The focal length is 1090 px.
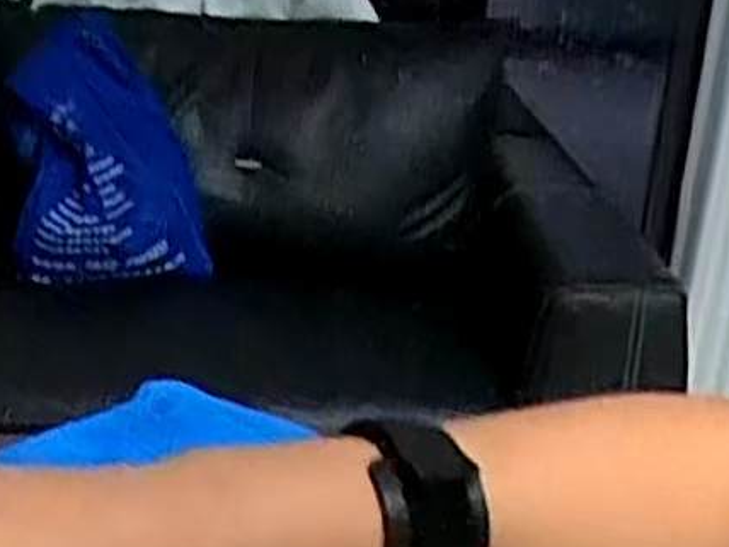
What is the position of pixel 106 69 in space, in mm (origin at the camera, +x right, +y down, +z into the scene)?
(-383, -303, 1613)

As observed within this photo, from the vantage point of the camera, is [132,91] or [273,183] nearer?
[132,91]

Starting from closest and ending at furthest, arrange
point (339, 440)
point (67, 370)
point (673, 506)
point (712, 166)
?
1. point (339, 440)
2. point (673, 506)
3. point (67, 370)
4. point (712, 166)

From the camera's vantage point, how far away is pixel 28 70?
61.65 inches

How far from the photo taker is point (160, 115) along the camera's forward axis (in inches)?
64.01

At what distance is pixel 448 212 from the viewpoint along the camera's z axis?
6.297 ft

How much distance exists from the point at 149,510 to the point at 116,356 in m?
1.56

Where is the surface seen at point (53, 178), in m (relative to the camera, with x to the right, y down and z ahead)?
(-0.459, -0.141, 1.592)

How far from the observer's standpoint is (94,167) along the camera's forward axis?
1603 mm

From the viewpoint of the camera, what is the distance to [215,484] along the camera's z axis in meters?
0.29

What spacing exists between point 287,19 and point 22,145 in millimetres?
530

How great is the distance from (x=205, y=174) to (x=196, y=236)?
0.652 ft

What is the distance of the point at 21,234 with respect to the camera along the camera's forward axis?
1.63 m

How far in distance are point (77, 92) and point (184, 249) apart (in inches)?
10.99

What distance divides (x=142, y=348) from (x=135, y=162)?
0.33 metres

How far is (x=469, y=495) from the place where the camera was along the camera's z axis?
31.9cm

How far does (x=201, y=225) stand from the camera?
65.36 inches

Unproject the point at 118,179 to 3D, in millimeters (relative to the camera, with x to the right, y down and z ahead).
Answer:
(-365, -139, 1603)

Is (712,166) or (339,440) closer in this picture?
(339,440)

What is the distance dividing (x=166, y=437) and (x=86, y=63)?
1249 mm

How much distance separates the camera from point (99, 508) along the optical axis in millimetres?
278

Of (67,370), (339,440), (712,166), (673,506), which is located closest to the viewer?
(339,440)

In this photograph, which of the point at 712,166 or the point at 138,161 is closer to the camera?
the point at 138,161
